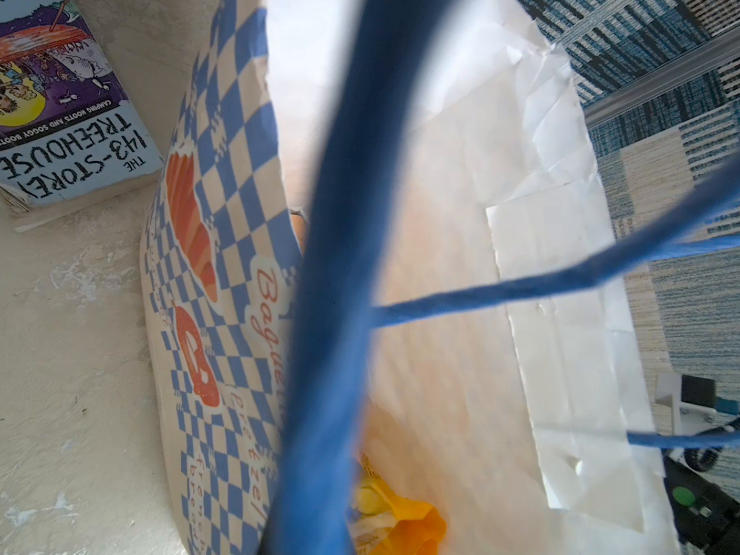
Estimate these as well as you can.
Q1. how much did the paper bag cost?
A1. can't tell from the photo

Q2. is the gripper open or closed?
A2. i can't tell, since the gripper's jaws aren't clearly visible here.

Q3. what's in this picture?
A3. a close, sideways view into a blue and cream checkered paper bag with blue handles, with something orange and yellow inside and a treehouse book next to it.

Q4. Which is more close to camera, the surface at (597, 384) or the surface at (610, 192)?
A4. the surface at (597, 384)

